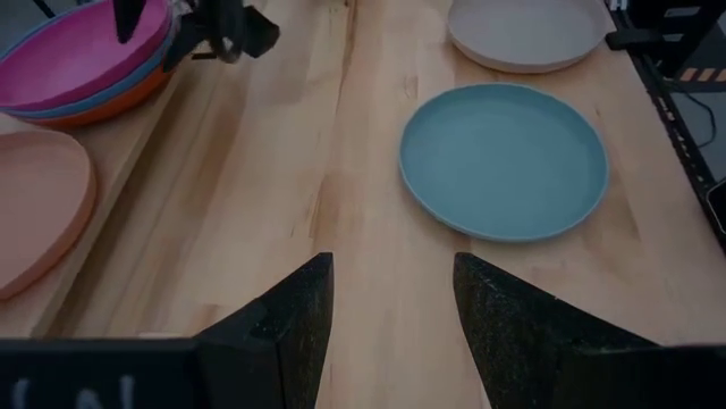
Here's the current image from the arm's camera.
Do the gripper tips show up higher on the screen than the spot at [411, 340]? yes
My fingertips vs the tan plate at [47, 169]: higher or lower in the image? lower
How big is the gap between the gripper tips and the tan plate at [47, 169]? around 38.3 cm
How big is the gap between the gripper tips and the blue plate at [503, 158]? around 29.4 cm
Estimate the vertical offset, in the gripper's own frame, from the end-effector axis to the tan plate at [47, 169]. down by 2.6 cm
